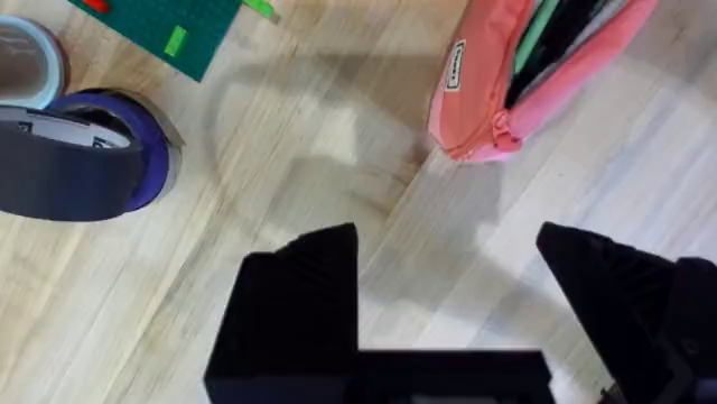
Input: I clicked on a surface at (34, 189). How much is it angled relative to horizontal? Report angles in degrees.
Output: 27°
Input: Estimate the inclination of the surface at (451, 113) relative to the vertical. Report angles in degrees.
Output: 21°
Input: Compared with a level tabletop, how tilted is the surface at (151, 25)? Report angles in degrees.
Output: 2°
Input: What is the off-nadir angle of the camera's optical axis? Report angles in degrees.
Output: 11°
